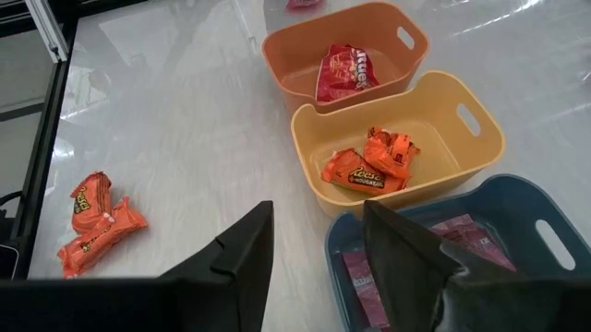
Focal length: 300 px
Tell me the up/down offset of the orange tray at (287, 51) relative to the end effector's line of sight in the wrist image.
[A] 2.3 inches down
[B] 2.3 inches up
B
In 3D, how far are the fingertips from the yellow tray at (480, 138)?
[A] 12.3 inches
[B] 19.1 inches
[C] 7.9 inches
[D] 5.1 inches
C
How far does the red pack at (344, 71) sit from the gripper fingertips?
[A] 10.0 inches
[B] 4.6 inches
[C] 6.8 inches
A
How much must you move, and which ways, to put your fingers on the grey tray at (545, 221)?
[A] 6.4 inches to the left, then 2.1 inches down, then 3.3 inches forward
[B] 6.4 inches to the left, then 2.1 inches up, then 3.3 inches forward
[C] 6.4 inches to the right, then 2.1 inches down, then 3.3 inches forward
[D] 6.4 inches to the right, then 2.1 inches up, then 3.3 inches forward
C
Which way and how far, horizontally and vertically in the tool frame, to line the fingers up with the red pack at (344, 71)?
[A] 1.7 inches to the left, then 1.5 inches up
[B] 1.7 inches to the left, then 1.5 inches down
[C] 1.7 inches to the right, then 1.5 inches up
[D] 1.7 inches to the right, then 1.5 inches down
C
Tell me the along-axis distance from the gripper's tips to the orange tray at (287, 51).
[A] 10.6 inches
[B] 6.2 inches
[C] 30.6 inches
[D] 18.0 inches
A
